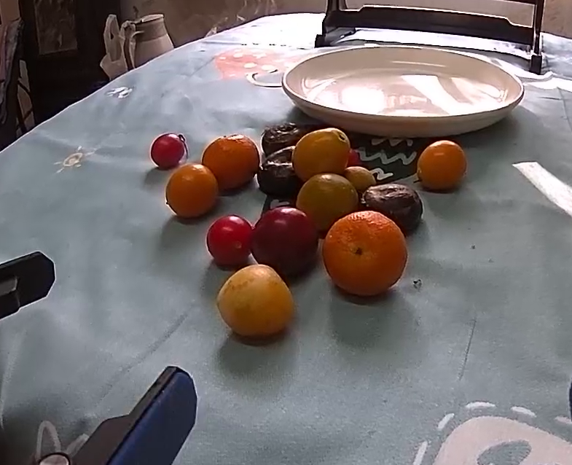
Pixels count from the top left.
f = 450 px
1. Locate a dark plum and estimate the distance from the camera (mm).
(284, 240), 249 millimetres
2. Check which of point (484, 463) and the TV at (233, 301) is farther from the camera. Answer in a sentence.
I don't see any TV in this image.
3. Distance of the yellow fruit at (255, 299) from the lens? Tell me briefly.
Estimated at 213 millimetres.
